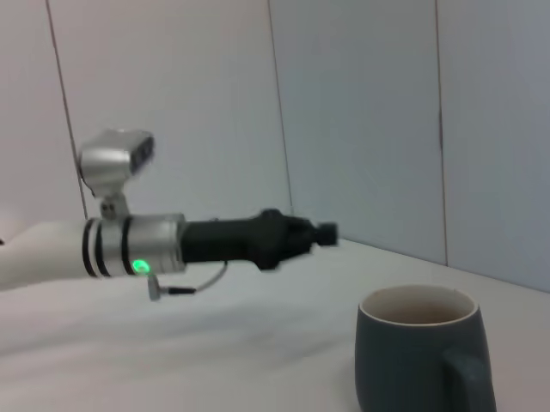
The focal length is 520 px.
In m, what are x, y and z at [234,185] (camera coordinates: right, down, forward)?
(-0.087, -0.040, 0.966)

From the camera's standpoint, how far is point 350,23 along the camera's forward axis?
0.78 metres

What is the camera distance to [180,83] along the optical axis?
89.5cm

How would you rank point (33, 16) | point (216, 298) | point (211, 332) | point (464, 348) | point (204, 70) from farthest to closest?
point (204, 70) → point (33, 16) → point (216, 298) → point (211, 332) → point (464, 348)

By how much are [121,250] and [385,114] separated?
0.44 meters

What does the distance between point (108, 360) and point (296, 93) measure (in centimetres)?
58.6

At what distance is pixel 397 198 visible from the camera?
2.485ft

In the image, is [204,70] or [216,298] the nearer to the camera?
[216,298]

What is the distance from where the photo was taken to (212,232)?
0.48m

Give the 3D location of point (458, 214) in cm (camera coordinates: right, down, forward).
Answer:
(22.6, 0.9, 66.5)

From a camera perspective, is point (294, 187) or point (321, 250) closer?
point (321, 250)

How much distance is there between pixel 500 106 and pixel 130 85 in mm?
567

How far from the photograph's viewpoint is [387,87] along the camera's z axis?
73.4cm

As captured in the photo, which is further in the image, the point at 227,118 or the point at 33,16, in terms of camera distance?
the point at 227,118

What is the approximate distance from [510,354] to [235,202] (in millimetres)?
605

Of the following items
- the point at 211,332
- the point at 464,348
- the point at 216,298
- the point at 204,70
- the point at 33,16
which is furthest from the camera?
the point at 204,70

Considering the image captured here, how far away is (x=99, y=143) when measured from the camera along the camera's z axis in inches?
18.31

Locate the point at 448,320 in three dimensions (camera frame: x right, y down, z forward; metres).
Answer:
(0.120, 0.081, 0.375)

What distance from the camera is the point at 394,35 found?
2.304 feet

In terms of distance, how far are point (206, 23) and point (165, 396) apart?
0.67 meters

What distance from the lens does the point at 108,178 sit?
0.46 metres

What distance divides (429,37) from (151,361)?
498 millimetres

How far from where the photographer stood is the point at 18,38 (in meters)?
0.77
